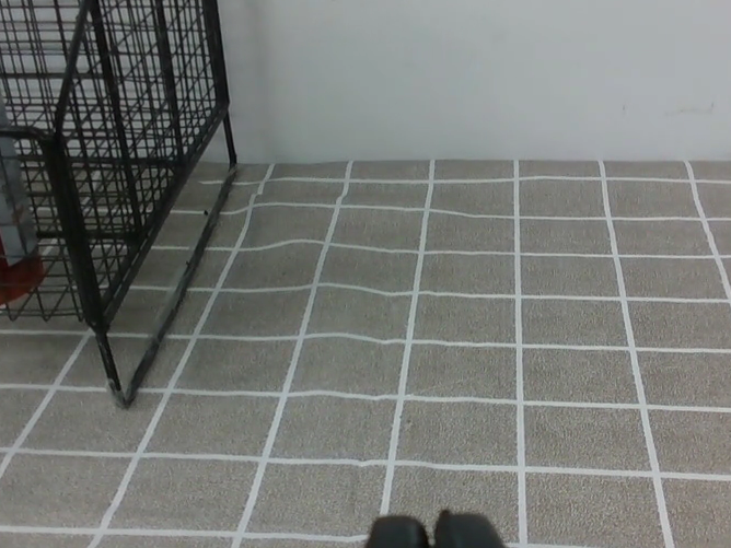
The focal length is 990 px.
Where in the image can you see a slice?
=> Slice not found
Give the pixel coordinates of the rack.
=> (159, 84)
